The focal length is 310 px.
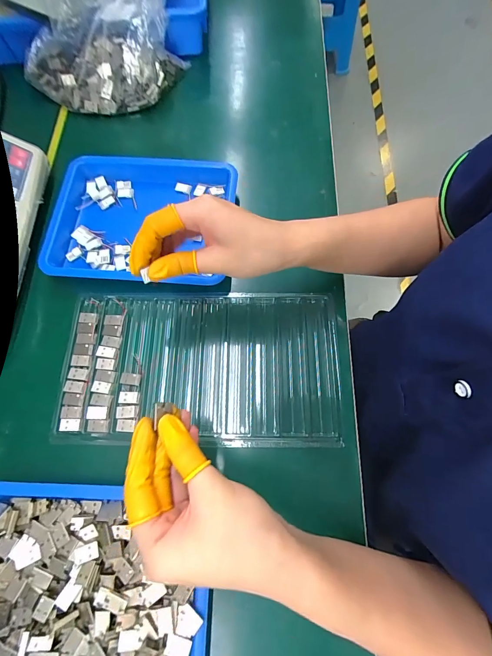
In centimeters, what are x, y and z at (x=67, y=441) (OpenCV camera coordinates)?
(-18.0, 11.5, 31.7)

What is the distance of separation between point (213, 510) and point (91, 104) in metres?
0.55

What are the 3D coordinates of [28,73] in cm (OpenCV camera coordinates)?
(-31.3, -36.6, 45.1)

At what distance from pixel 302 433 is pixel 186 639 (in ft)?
0.60

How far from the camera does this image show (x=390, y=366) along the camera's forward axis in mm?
261

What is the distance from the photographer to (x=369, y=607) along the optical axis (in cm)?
18.8

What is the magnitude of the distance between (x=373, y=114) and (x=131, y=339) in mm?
1747

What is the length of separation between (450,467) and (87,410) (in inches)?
12.32

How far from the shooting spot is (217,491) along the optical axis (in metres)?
0.19

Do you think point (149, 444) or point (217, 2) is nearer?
point (149, 444)

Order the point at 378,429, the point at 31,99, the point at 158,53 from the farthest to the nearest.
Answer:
1. the point at 31,99
2. the point at 158,53
3. the point at 378,429

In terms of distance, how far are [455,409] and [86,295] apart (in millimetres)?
369

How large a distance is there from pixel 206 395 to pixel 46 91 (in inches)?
20.17

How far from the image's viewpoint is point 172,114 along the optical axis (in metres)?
0.48

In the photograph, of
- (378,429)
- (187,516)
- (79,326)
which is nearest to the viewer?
(187,516)

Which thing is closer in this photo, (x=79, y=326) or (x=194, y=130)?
(x=79, y=326)

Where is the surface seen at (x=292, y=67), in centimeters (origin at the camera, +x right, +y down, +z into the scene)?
(7.4, -41.5, 49.9)

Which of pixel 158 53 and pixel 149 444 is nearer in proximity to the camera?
pixel 149 444

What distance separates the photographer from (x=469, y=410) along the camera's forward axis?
0.603 ft

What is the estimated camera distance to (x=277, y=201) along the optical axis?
42.6cm

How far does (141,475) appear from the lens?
0.632 ft

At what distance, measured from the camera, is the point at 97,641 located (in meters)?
0.25

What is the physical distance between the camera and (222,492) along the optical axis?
7.43 inches
